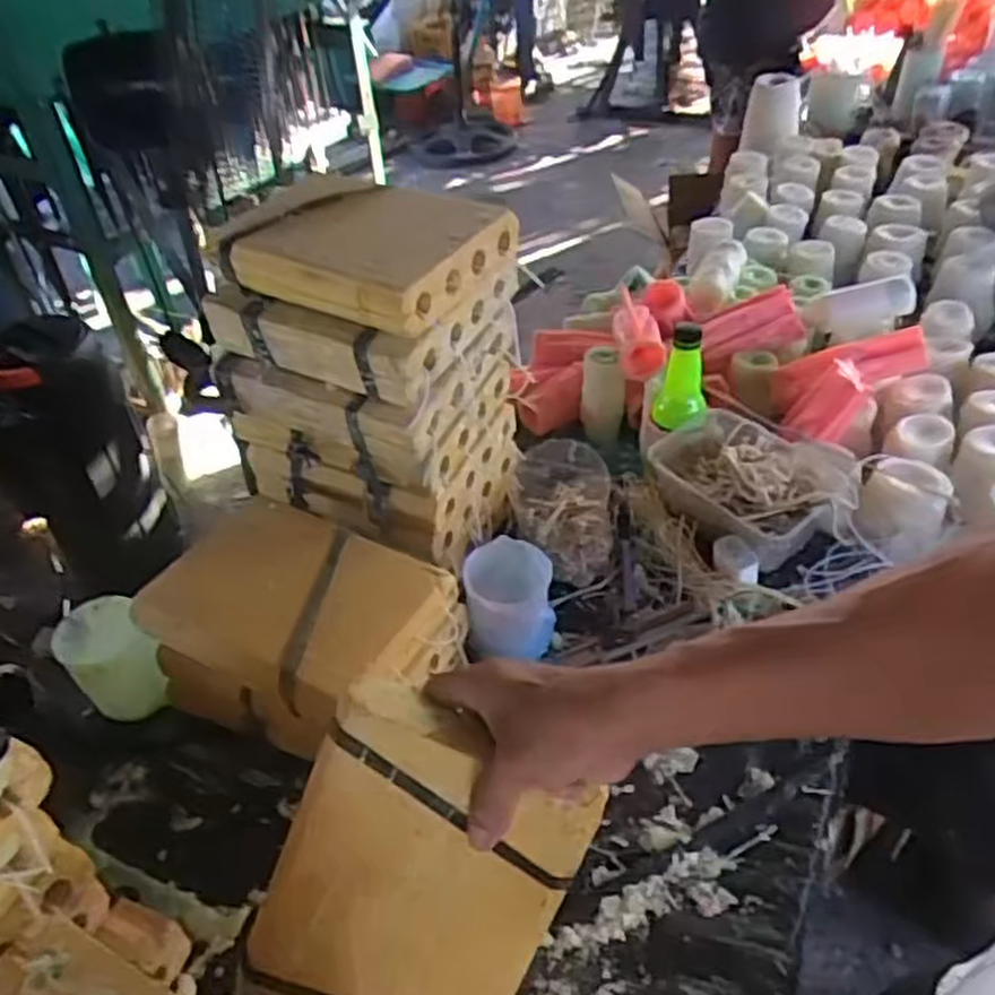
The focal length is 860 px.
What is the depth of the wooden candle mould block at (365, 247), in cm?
72.0
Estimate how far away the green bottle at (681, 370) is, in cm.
90.5
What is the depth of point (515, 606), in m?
0.74
